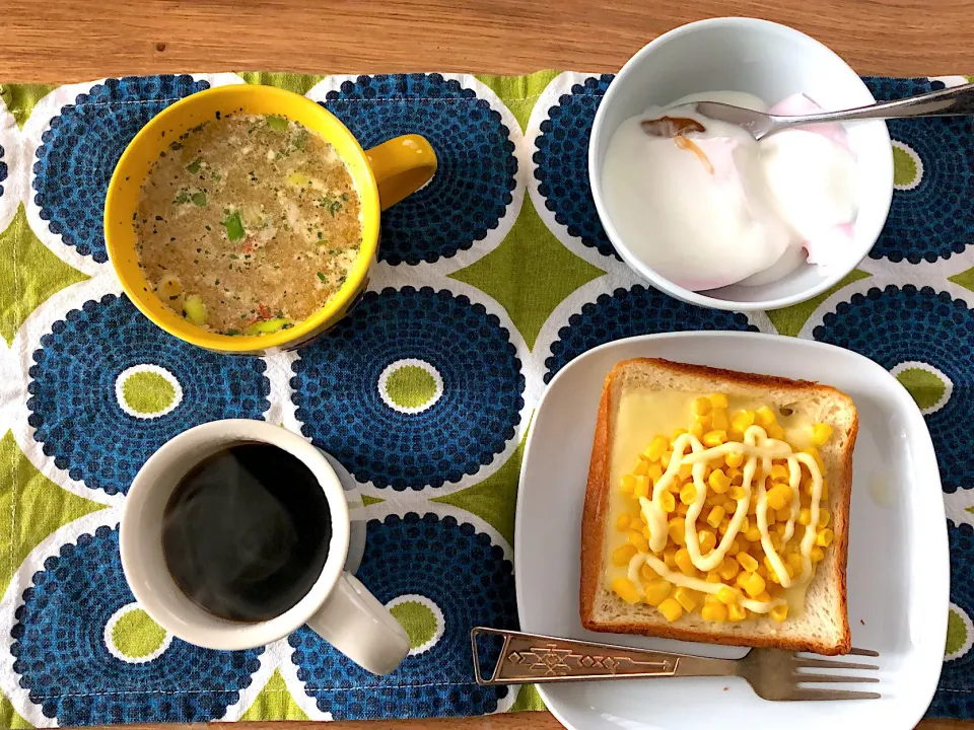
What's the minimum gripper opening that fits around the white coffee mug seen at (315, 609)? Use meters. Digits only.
0.089
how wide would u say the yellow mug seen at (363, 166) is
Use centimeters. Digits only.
10.9
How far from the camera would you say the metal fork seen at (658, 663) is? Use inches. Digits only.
20.4
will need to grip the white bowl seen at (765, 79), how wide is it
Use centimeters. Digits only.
12.9
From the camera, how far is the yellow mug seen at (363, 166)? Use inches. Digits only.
19.0
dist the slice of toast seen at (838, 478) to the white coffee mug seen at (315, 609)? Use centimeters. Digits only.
24.3
